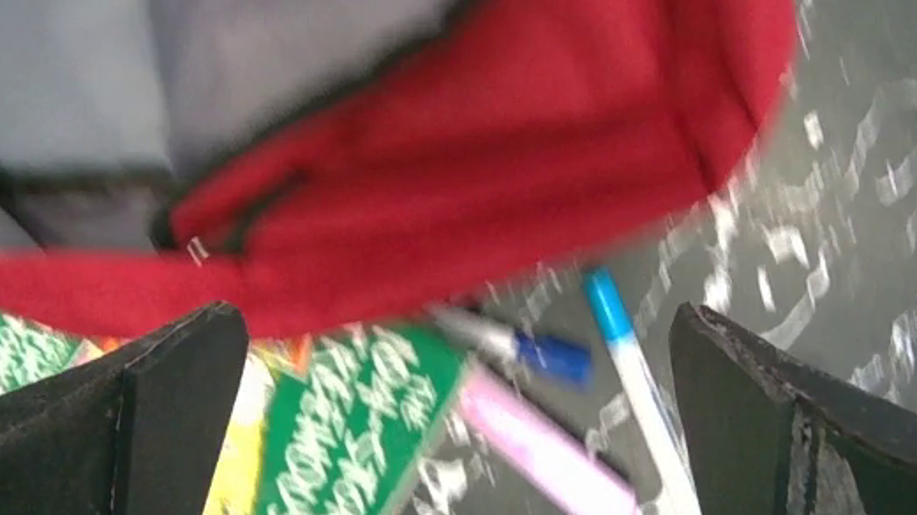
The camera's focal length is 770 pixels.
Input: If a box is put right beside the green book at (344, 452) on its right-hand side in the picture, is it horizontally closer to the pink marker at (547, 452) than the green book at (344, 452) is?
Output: yes
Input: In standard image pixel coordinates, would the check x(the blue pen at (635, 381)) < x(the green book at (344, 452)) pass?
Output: no
